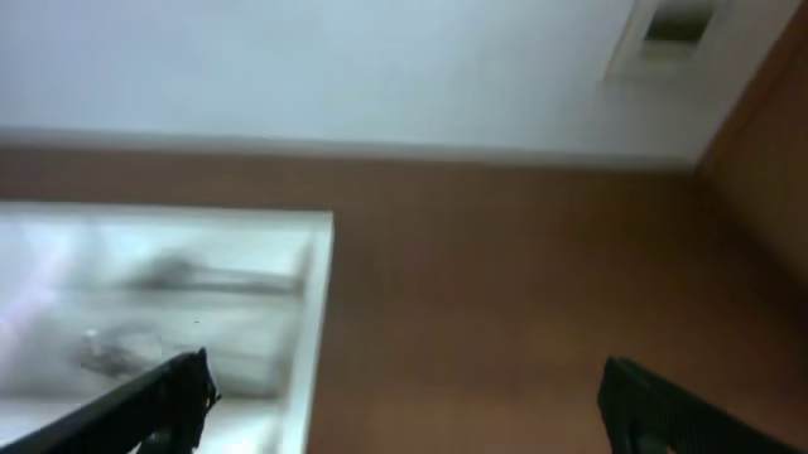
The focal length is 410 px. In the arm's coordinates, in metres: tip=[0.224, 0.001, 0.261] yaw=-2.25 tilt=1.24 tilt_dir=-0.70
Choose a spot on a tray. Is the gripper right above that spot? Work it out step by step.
Tray: pixel (316, 290)
Spot straight below the gripper: below the image
Gap right in the image ≈ -0.067 m
Gap up in the image ≈ 0.196 m
Image right, in the arm's axes = (cos(yaw), sin(yaw)) = (cos(-2.25), sin(-2.25)) = (-0.628, -0.778)
Image up, in the arm's axes = (-sin(yaw), cos(yaw)) = (0.778, -0.628)
Move = gap right × image right + gap up × image up = -0.067 × (-0.628, -0.778) + 0.196 × (0.778, -0.628) = (0.195, -0.071) m
Goal = tip + move = (0.224, 0.001) + (0.195, -0.071) = (0.419, -0.070) m
Length of the move = √(0.195² + (-0.071)²) = 0.208 m
Lined up (within 0.02 m)? 0.208 ≥ 0.02, so no
